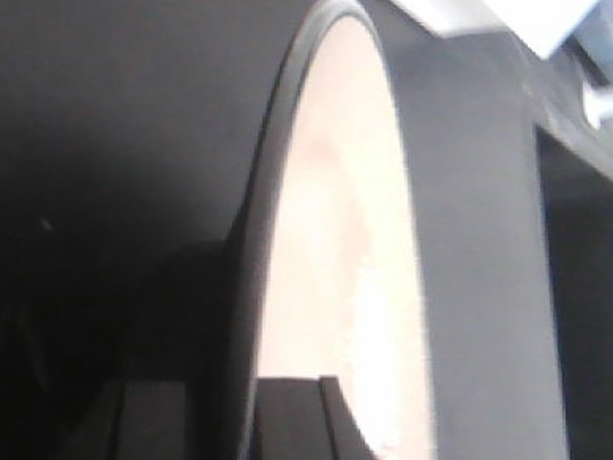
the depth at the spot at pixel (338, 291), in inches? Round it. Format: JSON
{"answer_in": 10}
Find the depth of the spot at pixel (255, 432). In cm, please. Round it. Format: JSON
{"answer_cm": 10}
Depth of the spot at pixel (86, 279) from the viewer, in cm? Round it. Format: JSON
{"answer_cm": 21}
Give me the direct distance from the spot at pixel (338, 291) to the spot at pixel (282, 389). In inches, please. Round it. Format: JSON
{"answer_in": 6}
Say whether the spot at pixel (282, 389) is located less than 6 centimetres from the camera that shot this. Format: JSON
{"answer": false}
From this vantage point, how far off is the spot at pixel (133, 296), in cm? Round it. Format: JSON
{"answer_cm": 23}
